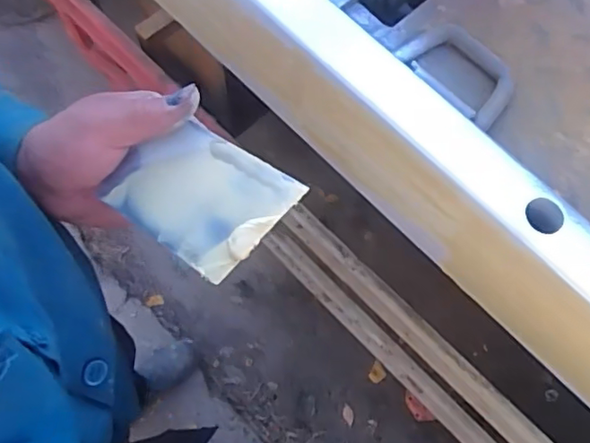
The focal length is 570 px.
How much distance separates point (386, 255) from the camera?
1661 millimetres

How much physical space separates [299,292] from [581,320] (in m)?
1.33

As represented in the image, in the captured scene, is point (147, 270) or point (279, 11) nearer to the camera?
point (279, 11)

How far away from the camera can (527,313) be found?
1.270 ft

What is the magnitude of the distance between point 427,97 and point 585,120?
0.467 feet

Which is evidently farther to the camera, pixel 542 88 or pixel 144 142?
pixel 542 88

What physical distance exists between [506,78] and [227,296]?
1.32m

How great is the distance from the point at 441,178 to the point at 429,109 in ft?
0.14

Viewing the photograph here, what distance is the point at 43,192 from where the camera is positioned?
1.267 ft

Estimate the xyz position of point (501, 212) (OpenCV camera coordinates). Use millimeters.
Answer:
(122, -6, 340)

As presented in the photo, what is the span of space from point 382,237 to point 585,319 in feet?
4.36

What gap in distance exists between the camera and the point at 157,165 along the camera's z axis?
0.37 m

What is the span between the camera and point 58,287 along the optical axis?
0.39 meters

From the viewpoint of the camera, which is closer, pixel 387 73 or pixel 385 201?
pixel 387 73

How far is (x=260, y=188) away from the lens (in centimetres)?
33.3

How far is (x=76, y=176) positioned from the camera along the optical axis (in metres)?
0.37

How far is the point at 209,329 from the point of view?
1.62m

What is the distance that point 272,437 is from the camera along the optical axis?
57.47 inches

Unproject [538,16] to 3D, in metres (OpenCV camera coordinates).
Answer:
(0.189, -0.159, 0.447)

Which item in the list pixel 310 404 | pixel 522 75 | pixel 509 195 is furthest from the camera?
pixel 310 404

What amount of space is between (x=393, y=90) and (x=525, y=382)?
141.2cm

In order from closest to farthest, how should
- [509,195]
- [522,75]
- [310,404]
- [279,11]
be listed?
[509,195] → [279,11] → [522,75] → [310,404]

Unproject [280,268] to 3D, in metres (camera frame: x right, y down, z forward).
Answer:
(-0.043, 0.136, 1.657)
